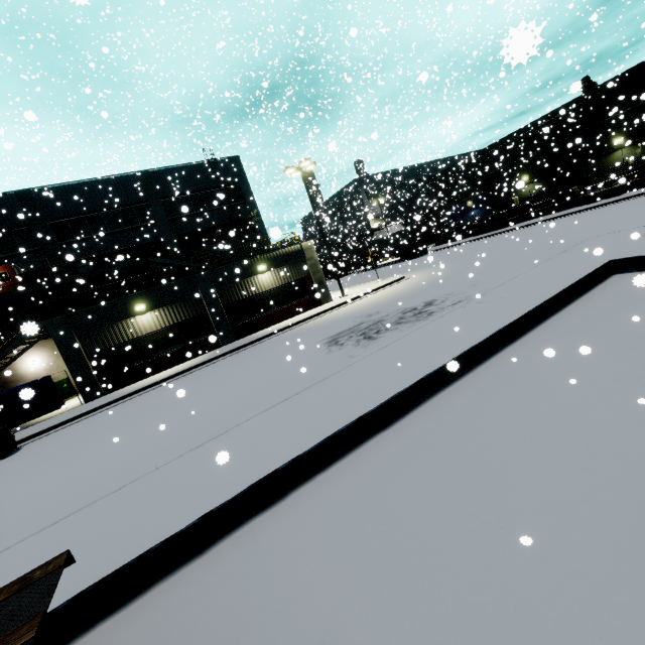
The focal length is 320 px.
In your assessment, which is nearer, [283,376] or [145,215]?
[283,376]

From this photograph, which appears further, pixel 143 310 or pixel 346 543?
pixel 143 310

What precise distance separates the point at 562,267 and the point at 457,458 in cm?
945

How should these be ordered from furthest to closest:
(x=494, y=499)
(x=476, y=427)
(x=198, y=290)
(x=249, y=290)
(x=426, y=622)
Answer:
(x=249, y=290)
(x=198, y=290)
(x=476, y=427)
(x=494, y=499)
(x=426, y=622)

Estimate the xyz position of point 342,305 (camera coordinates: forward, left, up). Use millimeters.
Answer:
(21672, -1321, 1117)

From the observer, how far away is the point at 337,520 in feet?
13.6

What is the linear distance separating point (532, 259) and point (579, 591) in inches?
613

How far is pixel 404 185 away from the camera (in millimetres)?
60094

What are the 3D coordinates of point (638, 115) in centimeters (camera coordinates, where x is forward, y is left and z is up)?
(2662, -2608, 1710)

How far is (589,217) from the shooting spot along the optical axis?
2258cm

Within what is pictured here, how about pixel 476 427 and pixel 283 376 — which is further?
pixel 283 376

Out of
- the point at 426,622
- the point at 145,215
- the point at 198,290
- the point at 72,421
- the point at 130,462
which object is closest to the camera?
the point at 426,622

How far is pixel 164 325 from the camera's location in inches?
790

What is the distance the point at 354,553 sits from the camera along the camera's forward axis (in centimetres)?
361

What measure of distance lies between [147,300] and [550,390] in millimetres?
20473

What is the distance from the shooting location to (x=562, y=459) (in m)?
3.88

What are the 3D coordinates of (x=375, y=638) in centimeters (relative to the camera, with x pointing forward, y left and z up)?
(275, -45, -269)

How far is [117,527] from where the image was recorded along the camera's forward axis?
192 inches

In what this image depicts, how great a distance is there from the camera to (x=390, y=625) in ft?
9.21

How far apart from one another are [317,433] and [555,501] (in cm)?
332

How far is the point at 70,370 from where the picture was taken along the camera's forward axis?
58.2ft

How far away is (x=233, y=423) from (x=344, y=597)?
464cm

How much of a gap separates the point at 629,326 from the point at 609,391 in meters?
2.69
